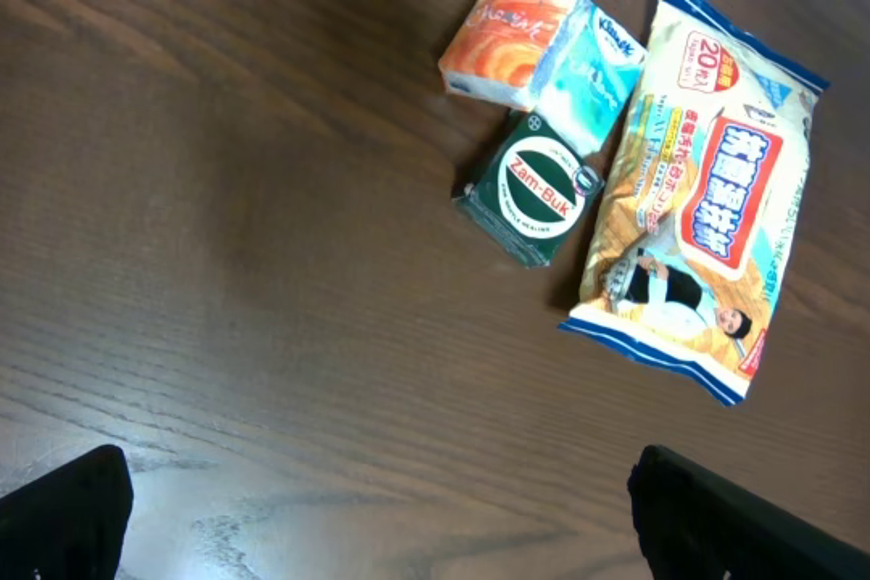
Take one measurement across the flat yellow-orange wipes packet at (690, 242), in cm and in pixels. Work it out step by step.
Physical size ≈ 21.7 cm
Opposite edges: (654, 364), (752, 37)
Size in the image = sqrt((752 - 654)^2 + (364 - 37)^2) = 341 px
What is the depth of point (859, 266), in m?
0.390
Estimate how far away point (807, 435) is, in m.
0.377
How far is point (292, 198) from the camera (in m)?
0.274
